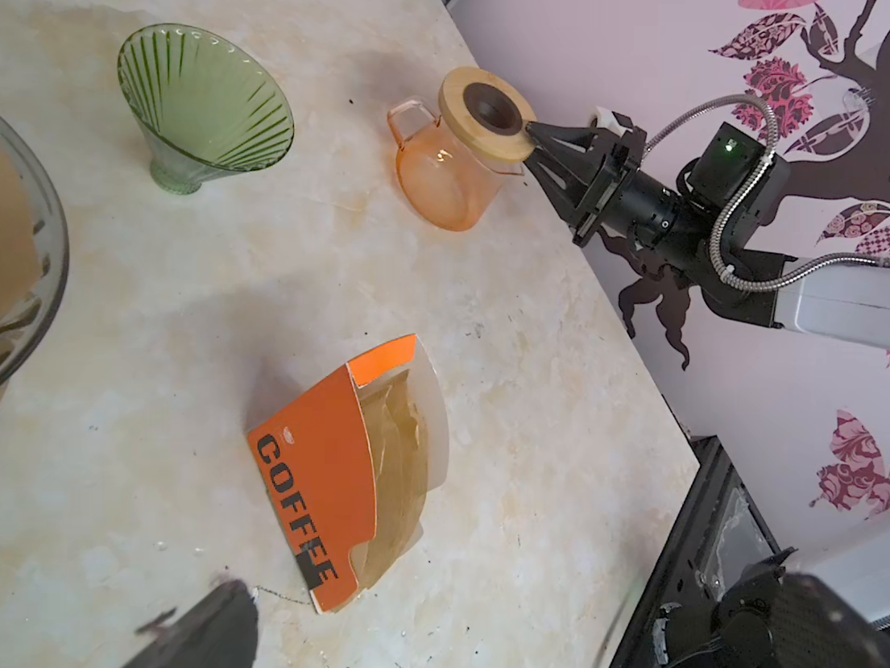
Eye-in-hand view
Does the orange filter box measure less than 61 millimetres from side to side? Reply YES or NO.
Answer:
NO
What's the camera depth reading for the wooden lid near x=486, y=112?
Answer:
492 millimetres
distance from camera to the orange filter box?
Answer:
277 millimetres
